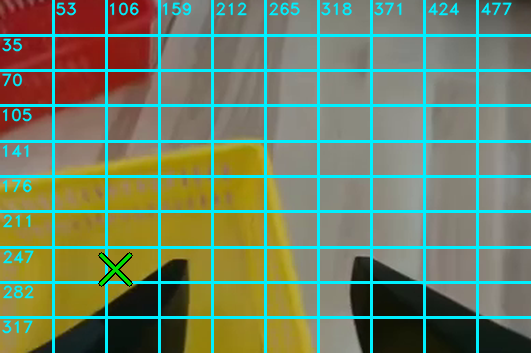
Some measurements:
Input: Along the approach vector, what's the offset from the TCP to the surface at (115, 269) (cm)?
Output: About 11.5 cm along the axis.
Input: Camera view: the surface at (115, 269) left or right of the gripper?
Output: left
